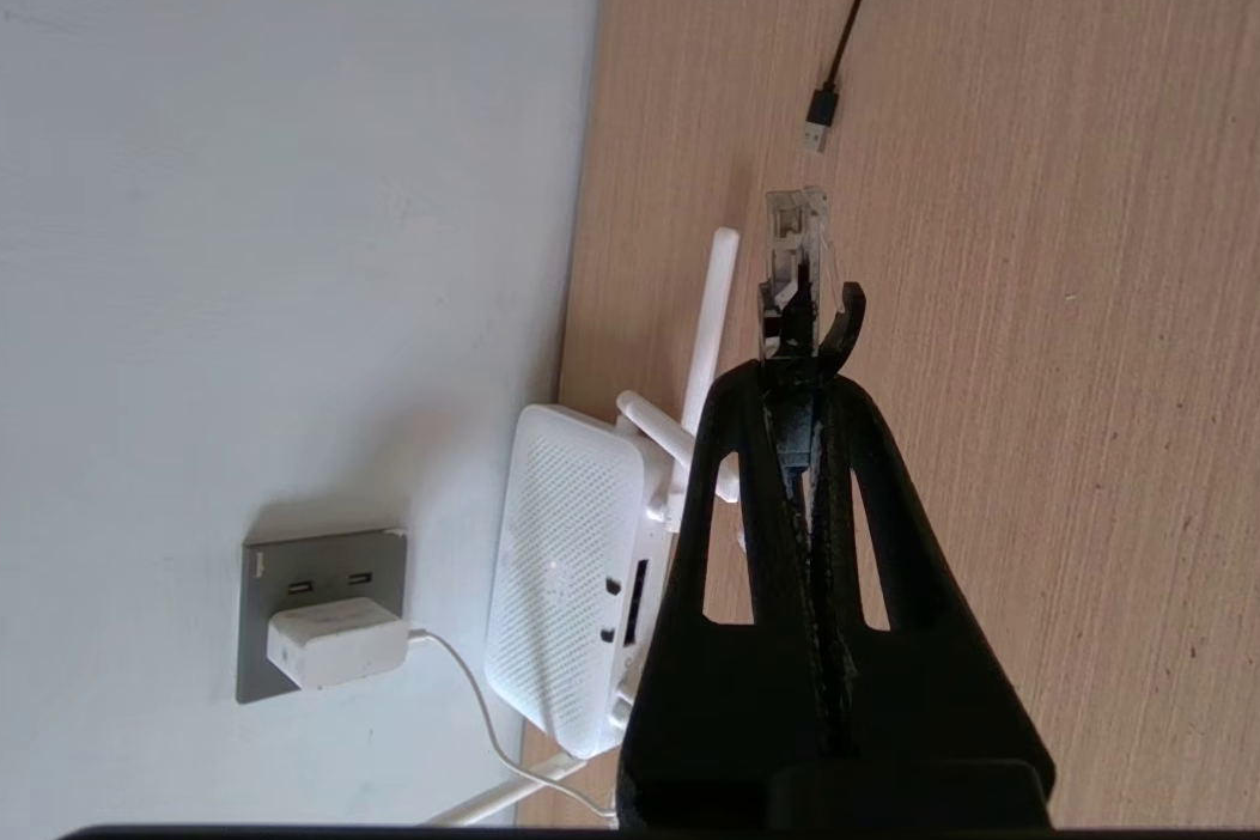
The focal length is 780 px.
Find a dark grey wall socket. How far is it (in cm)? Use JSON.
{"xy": [302, 572], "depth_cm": 42.1}
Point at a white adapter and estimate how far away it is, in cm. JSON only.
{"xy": [339, 644], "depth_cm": 41.5}
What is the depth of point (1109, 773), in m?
0.325
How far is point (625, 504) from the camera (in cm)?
45.7
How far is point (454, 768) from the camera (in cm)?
52.0
